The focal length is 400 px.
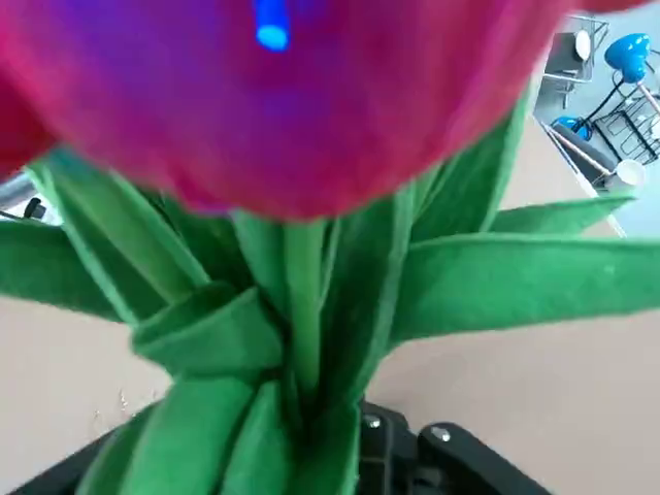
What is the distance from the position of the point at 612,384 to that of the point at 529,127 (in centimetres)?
37.7

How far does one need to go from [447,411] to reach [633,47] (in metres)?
1.255

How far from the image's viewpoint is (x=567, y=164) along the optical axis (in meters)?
0.586

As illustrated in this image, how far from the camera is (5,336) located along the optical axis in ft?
1.692

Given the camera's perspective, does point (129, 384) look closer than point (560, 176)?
Yes

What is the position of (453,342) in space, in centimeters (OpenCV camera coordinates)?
(15.4, 11.7, 51.2)

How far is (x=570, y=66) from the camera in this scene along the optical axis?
135.3 centimetres

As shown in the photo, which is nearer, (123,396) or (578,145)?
(123,396)

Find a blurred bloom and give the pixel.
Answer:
[299, 114]

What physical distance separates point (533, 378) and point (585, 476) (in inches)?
4.62

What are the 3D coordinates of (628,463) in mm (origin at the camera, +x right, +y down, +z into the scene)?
(346, 248, 465)

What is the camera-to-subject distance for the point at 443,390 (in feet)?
1.615

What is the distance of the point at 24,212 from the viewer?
1.829 feet

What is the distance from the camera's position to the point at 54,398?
0.491 metres

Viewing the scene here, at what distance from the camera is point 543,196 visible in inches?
22.55

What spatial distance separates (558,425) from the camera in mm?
478

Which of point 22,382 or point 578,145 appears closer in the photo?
point 22,382

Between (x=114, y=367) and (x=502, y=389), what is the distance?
48.8cm
